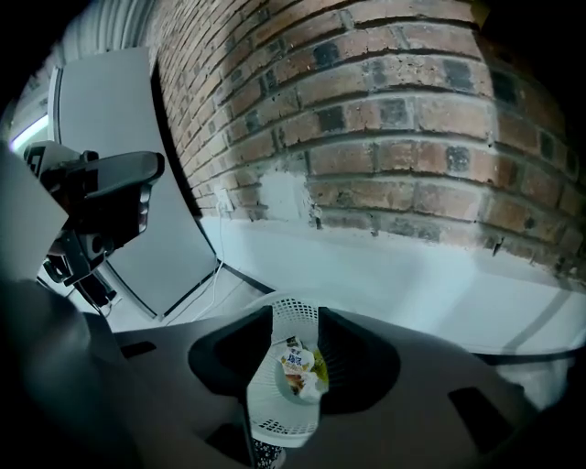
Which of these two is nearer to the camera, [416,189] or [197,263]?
[416,189]

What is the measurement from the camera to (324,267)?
32.2cm

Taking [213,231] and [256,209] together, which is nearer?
[256,209]

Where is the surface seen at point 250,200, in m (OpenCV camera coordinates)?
(-0.129, -0.117, 0.402)

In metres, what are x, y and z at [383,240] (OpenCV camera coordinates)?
(0.172, 0.004, 0.235)

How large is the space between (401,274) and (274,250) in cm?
32.4

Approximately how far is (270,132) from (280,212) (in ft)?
0.62

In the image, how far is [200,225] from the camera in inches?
29.53

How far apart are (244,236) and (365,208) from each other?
0.40 m

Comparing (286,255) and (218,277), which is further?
(218,277)

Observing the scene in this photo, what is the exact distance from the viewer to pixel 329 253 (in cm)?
29.5

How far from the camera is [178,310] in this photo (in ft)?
1.89

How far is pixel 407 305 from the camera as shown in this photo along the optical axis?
0.24 m

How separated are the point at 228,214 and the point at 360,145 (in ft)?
1.69

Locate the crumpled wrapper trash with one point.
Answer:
(298, 367)

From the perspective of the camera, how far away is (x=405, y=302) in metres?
0.24

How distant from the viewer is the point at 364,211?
0.23 m

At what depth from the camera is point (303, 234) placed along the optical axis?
32.3cm
